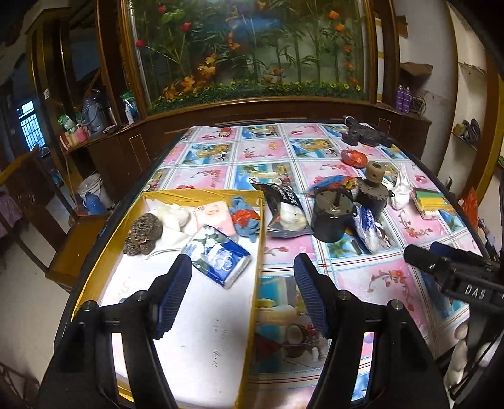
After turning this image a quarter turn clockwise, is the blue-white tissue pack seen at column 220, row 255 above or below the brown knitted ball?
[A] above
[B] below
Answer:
B
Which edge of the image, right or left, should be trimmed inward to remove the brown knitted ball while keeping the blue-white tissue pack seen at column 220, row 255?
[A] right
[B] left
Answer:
B
